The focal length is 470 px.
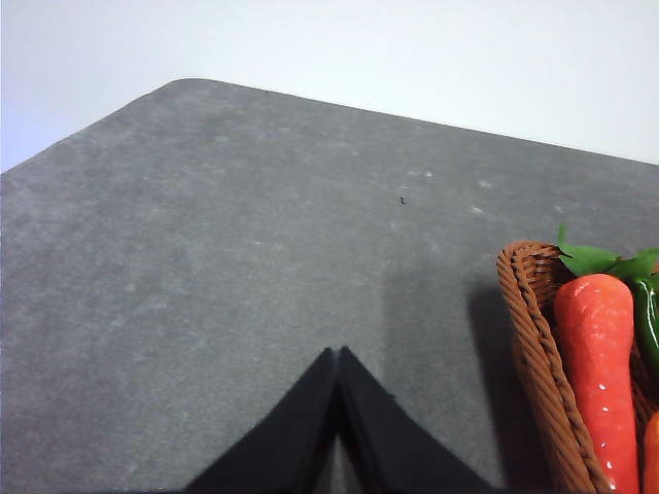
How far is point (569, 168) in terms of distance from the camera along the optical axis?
652 millimetres

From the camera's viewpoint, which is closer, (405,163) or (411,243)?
(411,243)

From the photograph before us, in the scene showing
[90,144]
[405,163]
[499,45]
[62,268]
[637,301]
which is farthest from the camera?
[499,45]

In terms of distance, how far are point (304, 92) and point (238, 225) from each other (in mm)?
396

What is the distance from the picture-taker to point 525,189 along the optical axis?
563 millimetres

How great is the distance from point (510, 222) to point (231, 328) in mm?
316

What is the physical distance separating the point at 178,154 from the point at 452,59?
1.368 ft

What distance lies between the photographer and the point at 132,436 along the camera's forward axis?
0.226 m

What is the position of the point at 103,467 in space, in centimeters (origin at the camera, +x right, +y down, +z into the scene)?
(-10.8, 10.0, 21.1)

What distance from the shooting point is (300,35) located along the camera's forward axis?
2.239 feet

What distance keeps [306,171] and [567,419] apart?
0.377 m

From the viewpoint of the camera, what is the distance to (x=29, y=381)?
24.2cm

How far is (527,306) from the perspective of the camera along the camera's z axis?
25.2 cm

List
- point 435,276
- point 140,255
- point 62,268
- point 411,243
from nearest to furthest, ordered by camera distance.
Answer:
point 62,268 < point 140,255 < point 435,276 < point 411,243

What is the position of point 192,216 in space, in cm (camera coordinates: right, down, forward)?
(-12.8, -2.5, 39.8)

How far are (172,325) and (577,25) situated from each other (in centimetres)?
65.0

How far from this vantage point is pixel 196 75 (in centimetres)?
72.6

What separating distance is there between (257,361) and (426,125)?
545 millimetres

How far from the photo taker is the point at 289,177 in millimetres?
491

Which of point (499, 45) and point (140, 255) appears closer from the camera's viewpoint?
point (140, 255)

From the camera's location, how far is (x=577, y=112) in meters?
0.699

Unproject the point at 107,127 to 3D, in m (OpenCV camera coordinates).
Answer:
(-0.262, -0.133, 0.524)

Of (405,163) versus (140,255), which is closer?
(140,255)
